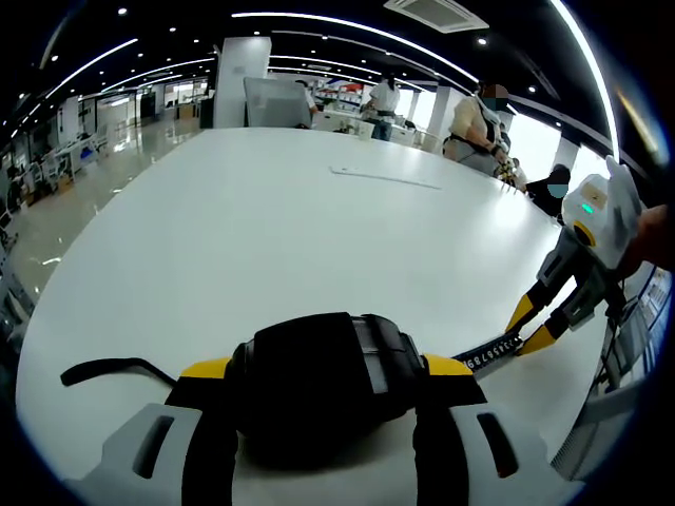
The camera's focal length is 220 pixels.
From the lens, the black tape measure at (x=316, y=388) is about 6.4 cm away.
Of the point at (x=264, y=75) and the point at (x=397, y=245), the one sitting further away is the point at (x=264, y=75).
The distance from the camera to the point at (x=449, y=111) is 423.6 cm.
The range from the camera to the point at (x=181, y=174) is 36.3 cm.
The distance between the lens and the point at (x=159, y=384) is 10.1 cm.
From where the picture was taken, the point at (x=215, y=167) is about 40.5 cm away.
